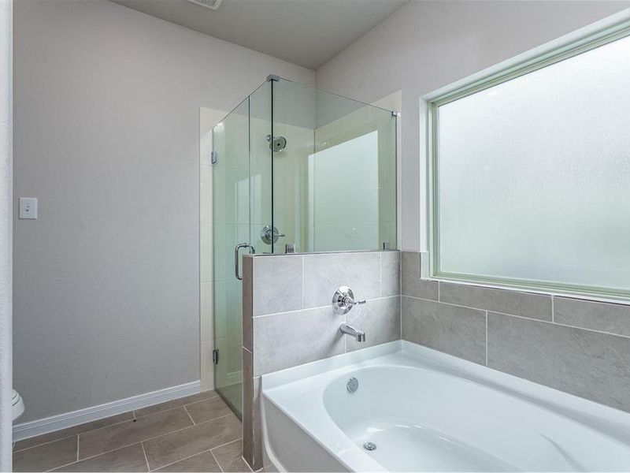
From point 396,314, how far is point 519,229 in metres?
0.87

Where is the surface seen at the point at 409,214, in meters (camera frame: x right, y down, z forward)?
(0.61, -0.14, 2.08)

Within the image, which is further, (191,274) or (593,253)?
(191,274)

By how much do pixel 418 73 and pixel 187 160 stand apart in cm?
168

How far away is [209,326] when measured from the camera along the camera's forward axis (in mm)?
2446

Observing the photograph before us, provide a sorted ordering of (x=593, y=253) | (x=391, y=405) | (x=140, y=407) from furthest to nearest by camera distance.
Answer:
(x=140, y=407) > (x=391, y=405) > (x=593, y=253)

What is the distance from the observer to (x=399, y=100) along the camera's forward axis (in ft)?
7.02

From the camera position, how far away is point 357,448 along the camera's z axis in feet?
3.64

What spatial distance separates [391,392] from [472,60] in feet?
6.09

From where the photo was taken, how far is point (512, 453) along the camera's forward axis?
1413mm

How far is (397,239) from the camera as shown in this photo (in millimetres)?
2152

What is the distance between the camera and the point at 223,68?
8.31ft

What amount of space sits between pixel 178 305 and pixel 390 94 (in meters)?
2.10

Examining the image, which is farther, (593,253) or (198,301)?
(198,301)

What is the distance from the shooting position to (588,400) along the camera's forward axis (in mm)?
1319

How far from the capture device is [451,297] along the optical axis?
1813 mm

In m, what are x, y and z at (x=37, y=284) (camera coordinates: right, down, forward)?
(-1.63, 0.28, 1.90)

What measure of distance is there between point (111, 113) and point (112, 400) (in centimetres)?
187

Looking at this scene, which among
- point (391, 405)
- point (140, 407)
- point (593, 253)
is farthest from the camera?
point (140, 407)

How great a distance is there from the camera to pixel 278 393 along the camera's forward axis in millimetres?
1537

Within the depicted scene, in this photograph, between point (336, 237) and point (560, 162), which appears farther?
point (336, 237)

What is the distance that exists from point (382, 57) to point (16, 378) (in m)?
3.05

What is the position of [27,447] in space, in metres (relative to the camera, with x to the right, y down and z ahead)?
(-1.58, 1.16, 1.79)
